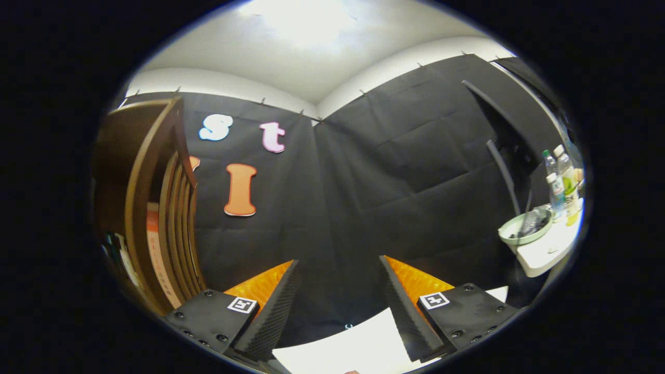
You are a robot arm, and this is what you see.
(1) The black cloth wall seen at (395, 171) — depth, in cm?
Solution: 98.6 cm
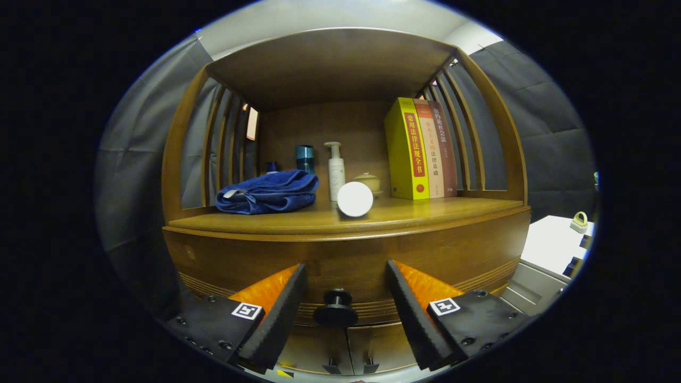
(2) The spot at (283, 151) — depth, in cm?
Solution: 60.7 cm
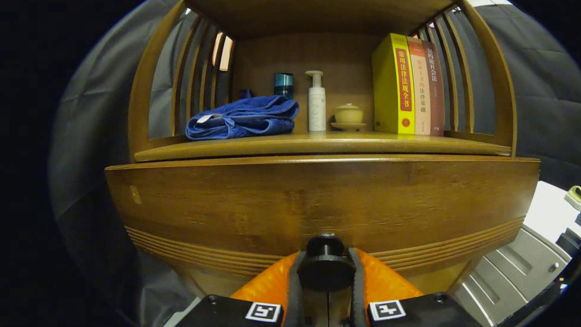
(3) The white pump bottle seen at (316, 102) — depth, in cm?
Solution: 52.0 cm
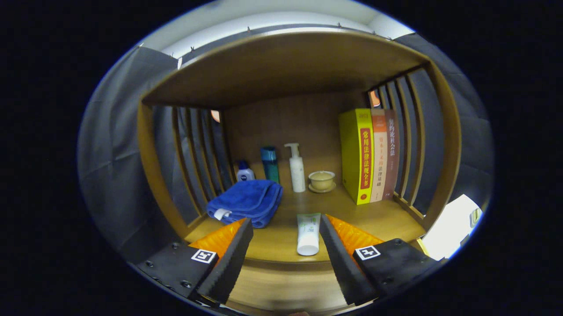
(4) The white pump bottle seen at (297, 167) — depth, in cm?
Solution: 45.0 cm
